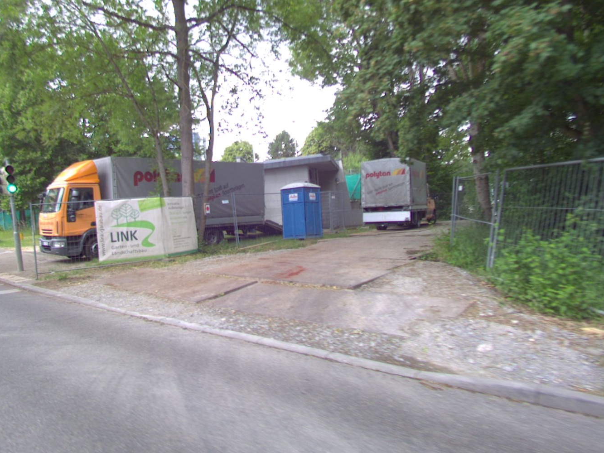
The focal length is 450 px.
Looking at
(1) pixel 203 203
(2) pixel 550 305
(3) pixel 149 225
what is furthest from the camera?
(1) pixel 203 203

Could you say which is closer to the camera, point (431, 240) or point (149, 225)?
point (149, 225)

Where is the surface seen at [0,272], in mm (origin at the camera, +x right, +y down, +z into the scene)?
(-9243, 1377, 12845)

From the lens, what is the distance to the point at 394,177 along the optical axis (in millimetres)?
20309

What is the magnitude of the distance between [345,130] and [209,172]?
15.4 metres

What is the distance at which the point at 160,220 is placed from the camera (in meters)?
12.7

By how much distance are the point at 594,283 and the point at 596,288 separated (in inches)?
5.9

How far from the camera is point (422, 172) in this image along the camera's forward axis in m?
22.2

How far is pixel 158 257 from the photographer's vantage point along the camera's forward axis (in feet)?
41.4

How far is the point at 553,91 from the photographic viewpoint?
6981 millimetres

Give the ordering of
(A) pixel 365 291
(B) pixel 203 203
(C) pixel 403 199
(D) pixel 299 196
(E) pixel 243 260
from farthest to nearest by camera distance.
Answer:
(C) pixel 403 199, (D) pixel 299 196, (B) pixel 203 203, (E) pixel 243 260, (A) pixel 365 291

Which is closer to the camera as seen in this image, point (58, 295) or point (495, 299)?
point (495, 299)

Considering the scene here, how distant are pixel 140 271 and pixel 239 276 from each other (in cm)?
301

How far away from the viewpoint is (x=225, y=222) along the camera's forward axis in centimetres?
1846

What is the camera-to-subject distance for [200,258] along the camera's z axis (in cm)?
1270

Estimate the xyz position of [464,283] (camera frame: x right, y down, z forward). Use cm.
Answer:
(253, 87, 754)

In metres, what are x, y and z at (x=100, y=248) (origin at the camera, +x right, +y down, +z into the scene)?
(-5.56, 0.61, 11.90)

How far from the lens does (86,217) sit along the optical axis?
1429 cm

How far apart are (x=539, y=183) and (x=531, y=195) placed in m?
0.42

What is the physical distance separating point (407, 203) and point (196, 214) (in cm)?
974

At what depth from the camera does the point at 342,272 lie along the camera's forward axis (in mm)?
8872

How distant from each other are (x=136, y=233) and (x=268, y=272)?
508 centimetres

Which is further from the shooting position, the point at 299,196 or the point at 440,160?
the point at 440,160
